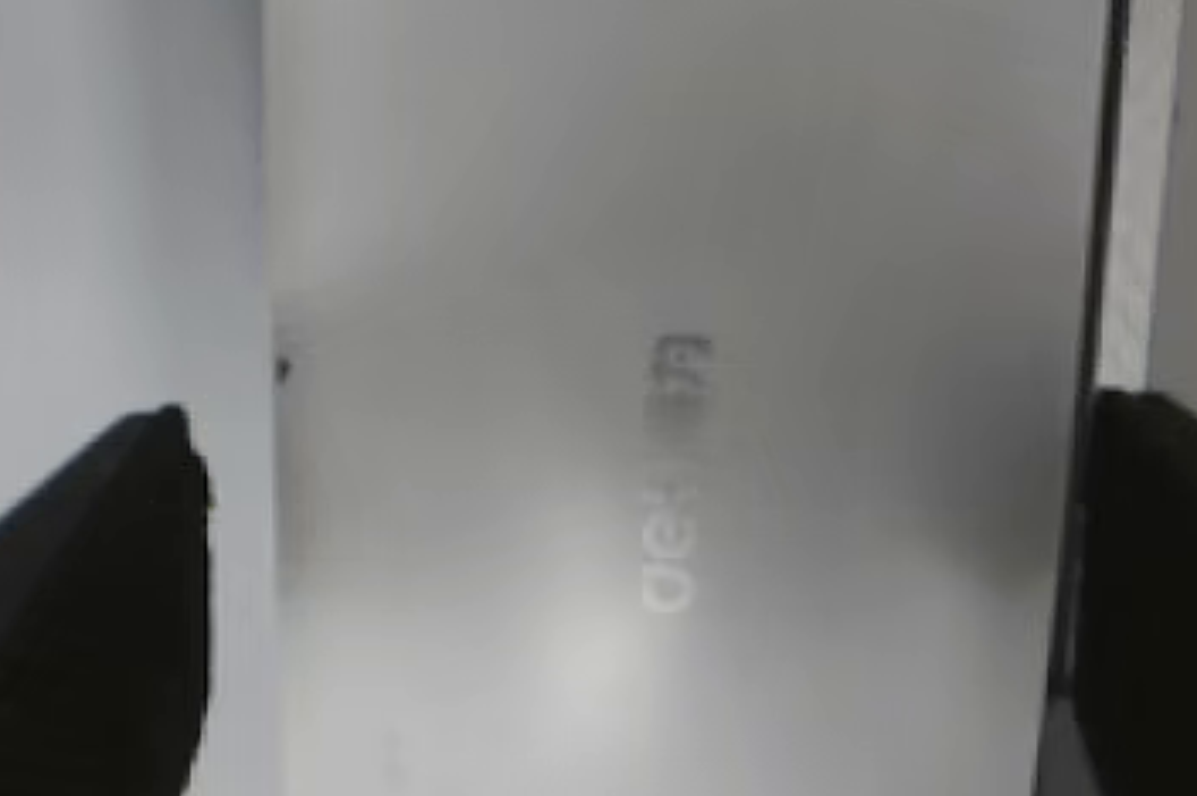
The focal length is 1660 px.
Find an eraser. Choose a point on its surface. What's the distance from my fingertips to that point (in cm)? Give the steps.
Where the fingertips would meet: at (634, 519), depth ≈ 12.1 cm
Eraser: at (678, 93), depth ≈ 12.8 cm
Forward = object depth - fingertip depth = 12.8 - 12.1 = 0.7 cm
Right of the fingertips ≈ 0.3 cm
Down from the fingertips ≈ -3.1 cm
Distance = √(forward² + right² + down²) = √(0.7² + 0.3² + (-3.1)²) = 3.2 cm
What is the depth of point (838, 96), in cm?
12.8
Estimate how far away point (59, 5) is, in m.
0.153
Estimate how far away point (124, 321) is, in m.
0.161
